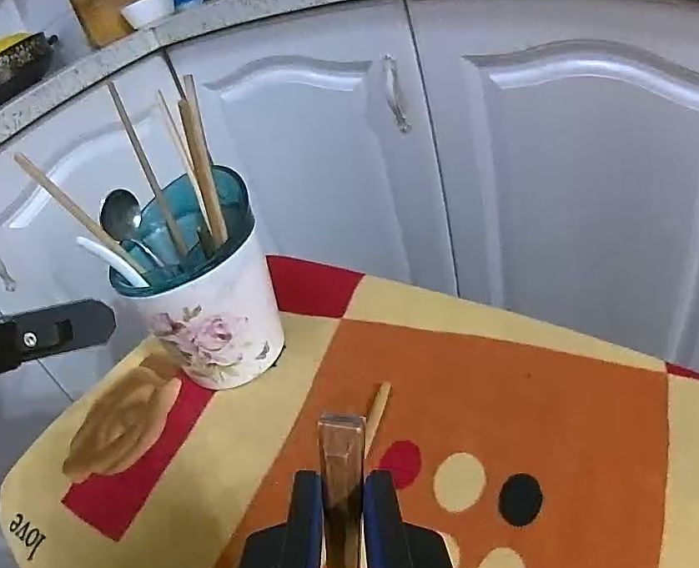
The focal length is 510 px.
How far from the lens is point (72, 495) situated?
1.134 ft

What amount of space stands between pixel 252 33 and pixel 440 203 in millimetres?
371

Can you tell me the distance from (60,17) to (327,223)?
0.795 meters

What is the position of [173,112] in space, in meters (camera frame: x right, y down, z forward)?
(-0.303, -0.311, 0.837)

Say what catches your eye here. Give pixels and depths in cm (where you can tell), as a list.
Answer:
- teal liner (233, 207): 39.7 cm
- pale wooden chopstick (377, 412)

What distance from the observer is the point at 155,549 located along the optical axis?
0.294 metres

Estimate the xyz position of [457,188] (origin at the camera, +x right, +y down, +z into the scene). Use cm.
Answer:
(14.9, -13.4, 69.5)

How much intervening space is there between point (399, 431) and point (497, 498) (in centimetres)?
8.3

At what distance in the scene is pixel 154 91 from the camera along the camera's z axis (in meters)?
0.791

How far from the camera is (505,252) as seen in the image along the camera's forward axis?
0.721 m

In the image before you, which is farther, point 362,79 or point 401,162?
point 401,162

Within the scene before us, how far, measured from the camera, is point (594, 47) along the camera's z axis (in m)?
0.469

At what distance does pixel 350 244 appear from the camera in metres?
0.883

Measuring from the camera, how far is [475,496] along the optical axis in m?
0.278

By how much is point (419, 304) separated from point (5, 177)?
1.946 ft

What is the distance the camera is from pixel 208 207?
0.395m

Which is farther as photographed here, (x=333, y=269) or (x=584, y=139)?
(x=584, y=139)

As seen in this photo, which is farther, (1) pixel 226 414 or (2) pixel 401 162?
(2) pixel 401 162
